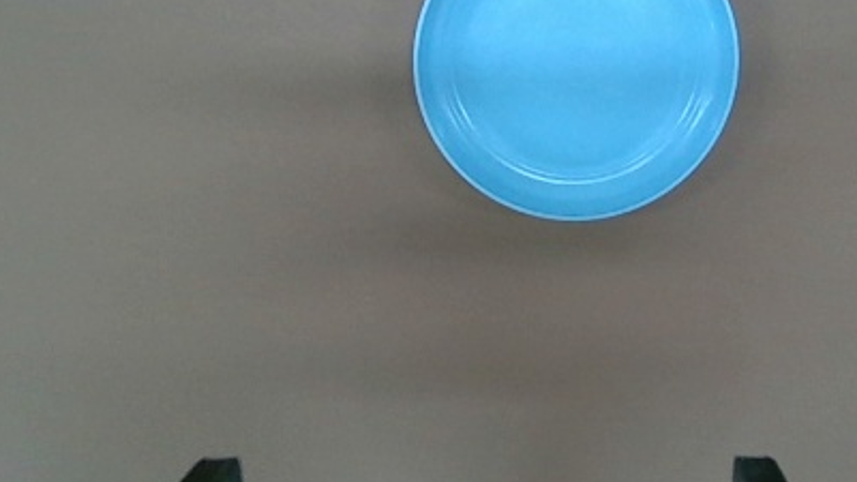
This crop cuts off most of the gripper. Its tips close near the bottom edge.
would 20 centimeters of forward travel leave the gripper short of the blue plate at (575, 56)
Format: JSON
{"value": true}

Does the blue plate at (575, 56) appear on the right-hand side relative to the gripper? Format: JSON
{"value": true}

